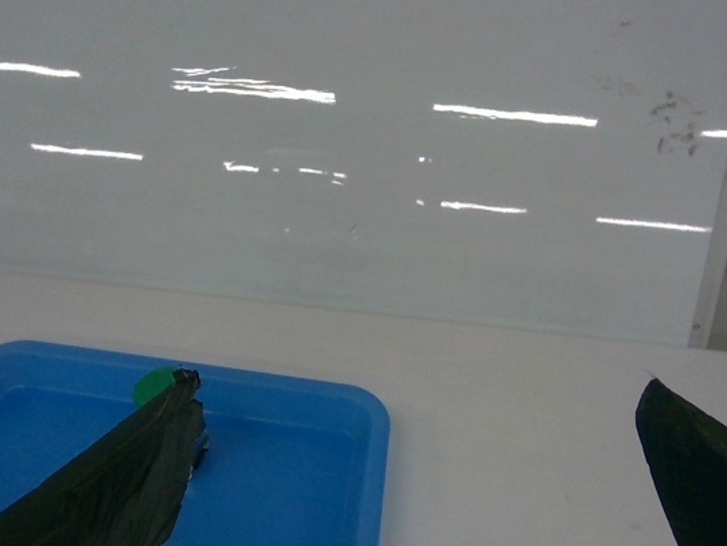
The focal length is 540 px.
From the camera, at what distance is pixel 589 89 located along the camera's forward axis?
1.699ft

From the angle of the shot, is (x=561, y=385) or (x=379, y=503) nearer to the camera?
(x=379, y=503)

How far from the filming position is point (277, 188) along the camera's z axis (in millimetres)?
544

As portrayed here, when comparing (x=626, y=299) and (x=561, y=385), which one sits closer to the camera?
(x=561, y=385)

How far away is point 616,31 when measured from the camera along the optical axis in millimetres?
506

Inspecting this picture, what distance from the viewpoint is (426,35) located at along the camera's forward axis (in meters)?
0.509

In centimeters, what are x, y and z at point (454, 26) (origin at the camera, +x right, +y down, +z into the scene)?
(8.6, -23.1, 50.7)

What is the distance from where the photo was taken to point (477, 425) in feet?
1.424

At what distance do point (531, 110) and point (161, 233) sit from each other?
1.278 ft

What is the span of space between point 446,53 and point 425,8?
44 millimetres

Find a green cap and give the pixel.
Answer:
(156,382)

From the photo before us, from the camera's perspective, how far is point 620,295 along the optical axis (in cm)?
55.4

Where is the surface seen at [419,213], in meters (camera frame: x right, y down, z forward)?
(0.057, -0.060, 0.541)

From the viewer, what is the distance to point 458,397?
0.457 m

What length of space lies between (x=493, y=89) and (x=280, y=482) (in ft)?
1.300

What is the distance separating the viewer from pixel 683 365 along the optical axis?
51.7 cm

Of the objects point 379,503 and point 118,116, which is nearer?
point 379,503

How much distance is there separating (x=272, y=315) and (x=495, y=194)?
25.0 cm
